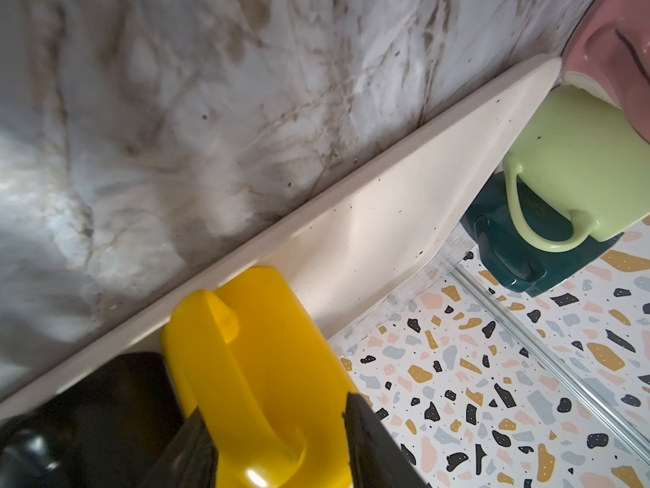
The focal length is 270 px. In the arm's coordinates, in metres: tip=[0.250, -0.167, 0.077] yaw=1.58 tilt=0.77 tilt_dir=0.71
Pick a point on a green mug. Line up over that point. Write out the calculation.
Green mug: at (579, 155)
Spot straight below the gripper: (213, 281)
Gap right in the picture ≈ 0.269 m
Gap up in the picture ≈ -0.027 m, ignoring height (the point only appears above the landing spot because of the viewpoint)
Picture right, in the arm's axes = (cos(yaw), sin(yaw)) = (cos(1.58), sin(1.58)) = (-0.009, 1.000)
Picture up, in the arm's axes = (-sin(yaw), cos(yaw)) = (-1.000, -0.009)
Move = gap right · picture right + gap up · picture up = 0.269 · (-0.009, 1.000) + (-0.027) · (-1.000, -0.009) = (0.025, 0.269) m
Target = tip + move = (0.250, -0.167) + (0.025, 0.269) = (0.275, 0.102) m
Distance to move = √(0.025² + 0.269²) = 0.270 m
Lined up to begin with (within 0.02 m)? 0.270 ≥ 0.02, so no
